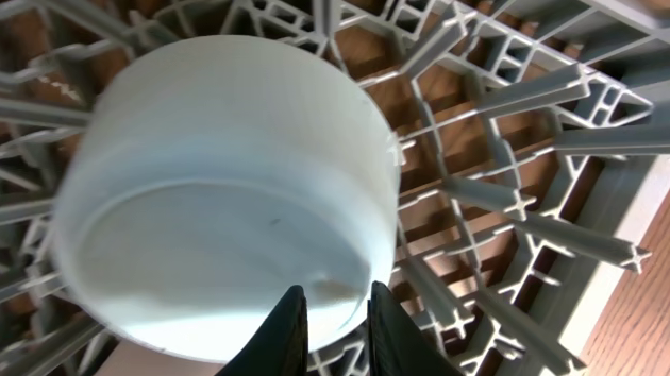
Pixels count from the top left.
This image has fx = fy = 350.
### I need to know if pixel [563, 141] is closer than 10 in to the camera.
yes

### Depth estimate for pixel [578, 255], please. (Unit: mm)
approximately 215 mm

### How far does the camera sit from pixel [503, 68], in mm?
approximately 210 mm

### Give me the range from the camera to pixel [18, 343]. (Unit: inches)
approximately 8.4 in

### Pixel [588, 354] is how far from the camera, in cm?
approximately 24.3 cm

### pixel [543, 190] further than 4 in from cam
yes

